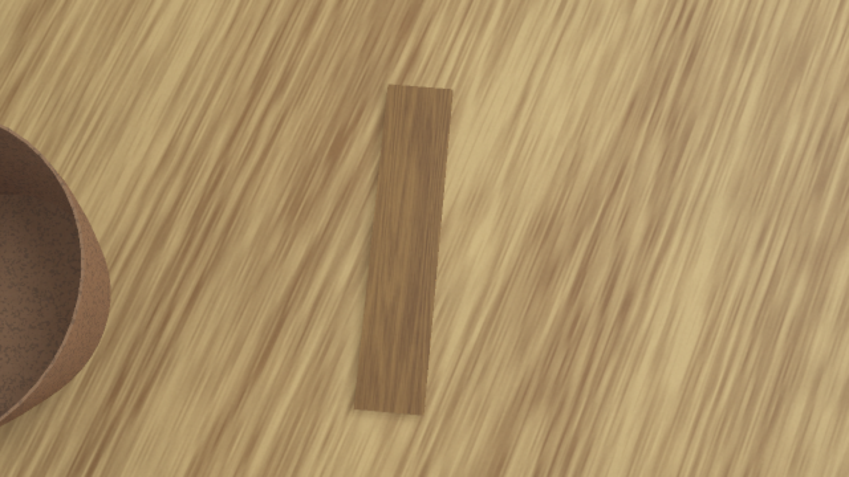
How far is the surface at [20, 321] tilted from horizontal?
around 0°

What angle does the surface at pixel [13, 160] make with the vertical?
around 13°

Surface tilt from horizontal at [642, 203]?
around 0°

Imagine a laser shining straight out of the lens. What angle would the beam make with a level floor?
around 79°

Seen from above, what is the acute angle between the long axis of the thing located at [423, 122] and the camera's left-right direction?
around 85°

